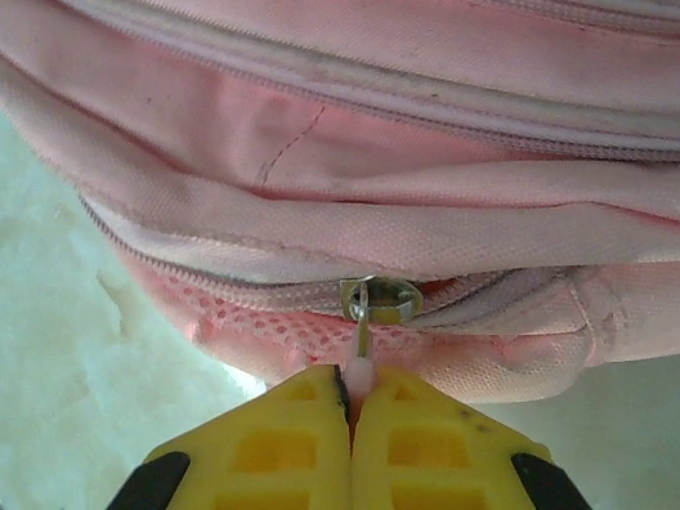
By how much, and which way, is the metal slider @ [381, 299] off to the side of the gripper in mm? right by 6 millimeters
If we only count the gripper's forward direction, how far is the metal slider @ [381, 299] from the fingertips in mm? 13 millimeters
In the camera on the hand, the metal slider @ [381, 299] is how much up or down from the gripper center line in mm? up by 13 millimeters
